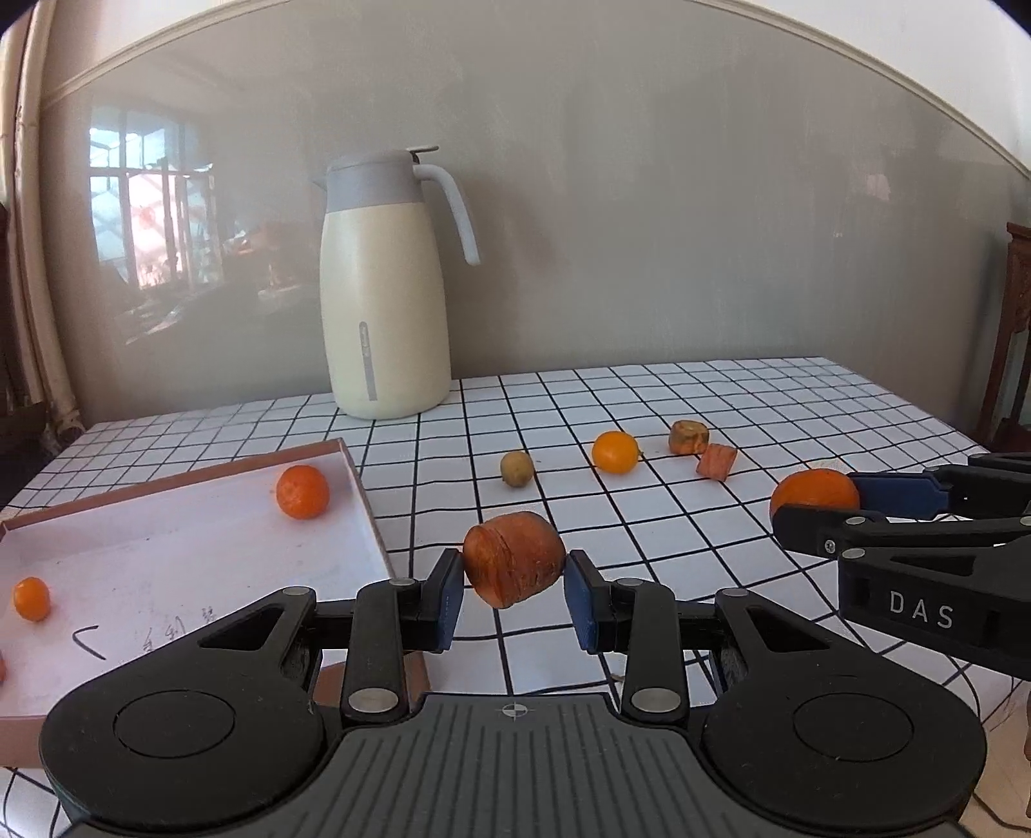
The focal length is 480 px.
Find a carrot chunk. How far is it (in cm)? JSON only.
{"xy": [514, 558], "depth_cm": 14.1}
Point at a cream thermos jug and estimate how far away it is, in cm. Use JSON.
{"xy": [387, 291], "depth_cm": 42.7}
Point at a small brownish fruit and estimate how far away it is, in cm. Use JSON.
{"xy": [516, 468], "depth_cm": 35.2}
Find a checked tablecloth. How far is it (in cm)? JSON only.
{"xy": [774, 400], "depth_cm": 49.9}
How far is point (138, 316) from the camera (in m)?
0.505
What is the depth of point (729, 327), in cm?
63.7
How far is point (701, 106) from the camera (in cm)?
49.5
